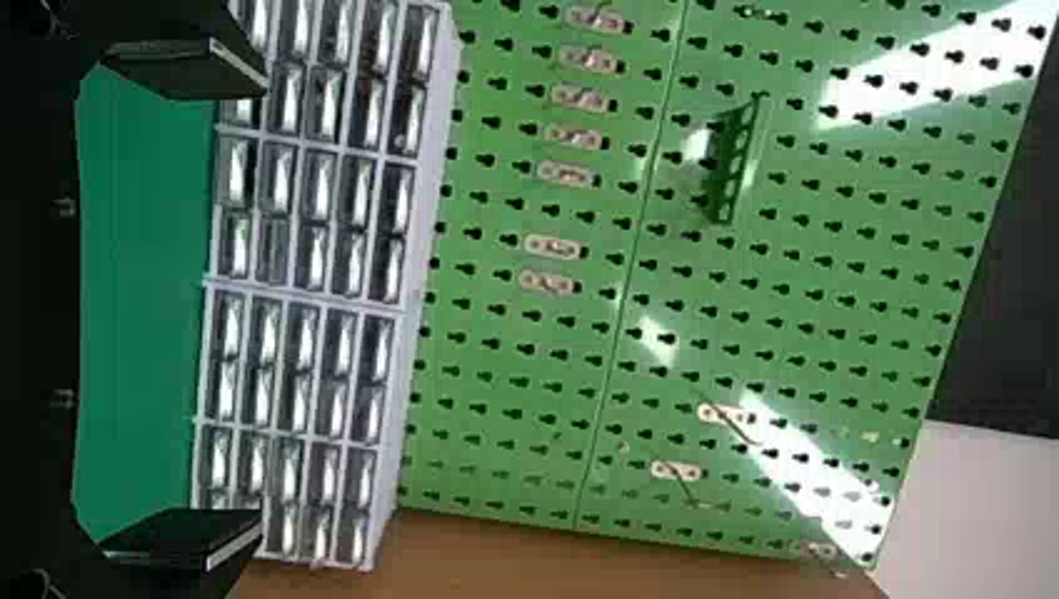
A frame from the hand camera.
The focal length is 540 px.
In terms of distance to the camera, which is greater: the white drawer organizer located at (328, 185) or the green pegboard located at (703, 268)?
the green pegboard
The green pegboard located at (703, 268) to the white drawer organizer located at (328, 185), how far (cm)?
49.4 cm
